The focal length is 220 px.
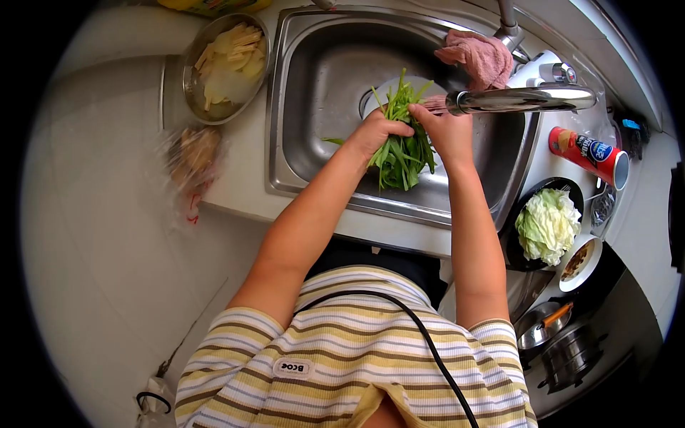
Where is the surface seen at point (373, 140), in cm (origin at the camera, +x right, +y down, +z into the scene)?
(3.1, -11.3, 30.4)

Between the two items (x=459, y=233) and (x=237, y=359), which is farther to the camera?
(x=459, y=233)

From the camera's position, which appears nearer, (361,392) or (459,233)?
(361,392)

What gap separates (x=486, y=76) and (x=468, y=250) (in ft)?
0.903

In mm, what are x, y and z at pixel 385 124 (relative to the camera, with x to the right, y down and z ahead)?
(46, -133, 289)

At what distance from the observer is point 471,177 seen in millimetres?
257

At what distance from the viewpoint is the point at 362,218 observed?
0.475 m

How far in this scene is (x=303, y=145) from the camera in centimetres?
53.7

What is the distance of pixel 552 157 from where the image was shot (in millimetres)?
334

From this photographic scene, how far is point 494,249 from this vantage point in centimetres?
26.7

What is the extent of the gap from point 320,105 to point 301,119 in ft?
0.225

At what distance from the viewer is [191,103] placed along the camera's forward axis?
33.6 cm

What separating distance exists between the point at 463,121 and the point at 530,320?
2.419 feet

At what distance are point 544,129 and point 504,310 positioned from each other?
1.270 feet

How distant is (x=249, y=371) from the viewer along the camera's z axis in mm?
137

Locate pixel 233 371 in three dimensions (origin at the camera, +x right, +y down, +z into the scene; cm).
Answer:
(-10.4, 13.3, 13.3)

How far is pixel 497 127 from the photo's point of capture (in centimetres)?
44.3

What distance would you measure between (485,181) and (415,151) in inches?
11.17

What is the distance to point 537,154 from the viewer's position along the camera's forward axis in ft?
1.094

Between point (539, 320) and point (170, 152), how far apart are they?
1177 millimetres
